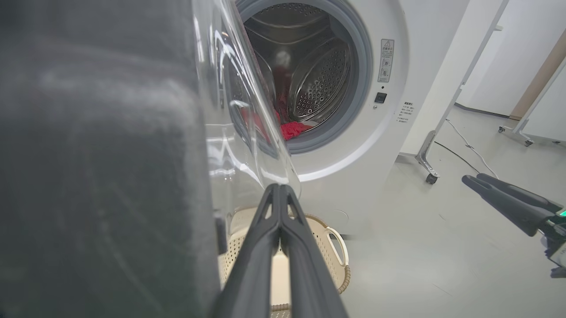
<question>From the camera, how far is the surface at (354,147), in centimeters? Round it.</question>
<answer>The camera is 52 cm from the surface at (354,147).</answer>
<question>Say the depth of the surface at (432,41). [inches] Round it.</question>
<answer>Depth: 15 in.</answer>
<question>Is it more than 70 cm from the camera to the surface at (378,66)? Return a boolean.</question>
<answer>False</answer>
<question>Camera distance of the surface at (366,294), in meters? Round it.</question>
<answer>Approximately 0.60 m.</answer>
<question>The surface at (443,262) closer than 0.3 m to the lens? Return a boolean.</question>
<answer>False</answer>
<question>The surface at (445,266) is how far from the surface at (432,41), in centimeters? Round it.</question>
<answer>roughly 79 cm</answer>
